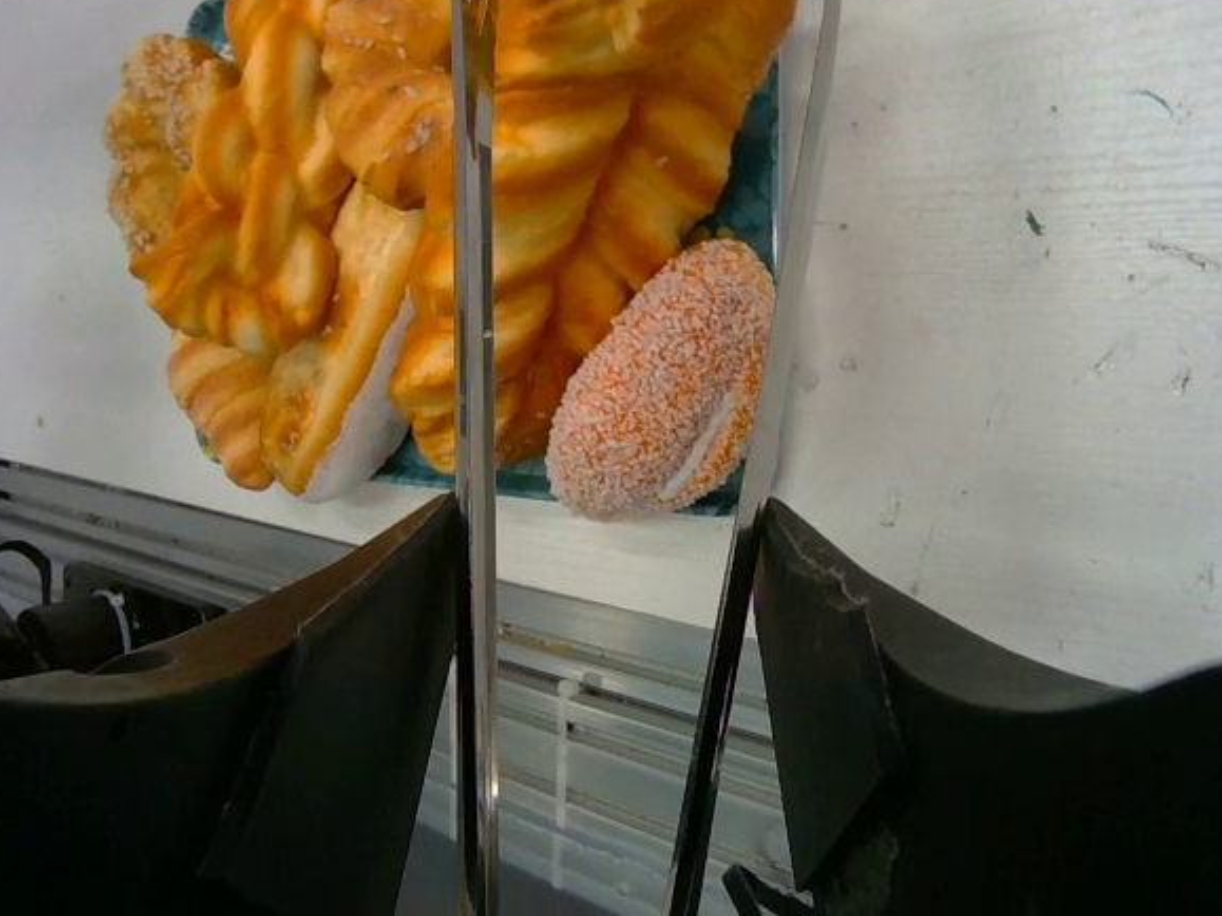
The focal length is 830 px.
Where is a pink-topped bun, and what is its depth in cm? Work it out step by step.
Position in the image: (651, 431)
Endpoints: (582, 516), (767, 270)
Size in pixels = √((767 - 582)² + (516 - 270)²) = 308 px
Physical size ≈ 10.8 cm
Distance = focal length × physical size / size in pixels = 830 × 10.8 / 308 = 29.1 cm
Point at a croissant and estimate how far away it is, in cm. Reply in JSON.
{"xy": [646, 13], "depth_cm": 20.7}
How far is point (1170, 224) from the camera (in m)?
0.236
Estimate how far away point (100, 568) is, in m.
0.619
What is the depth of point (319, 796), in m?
0.082
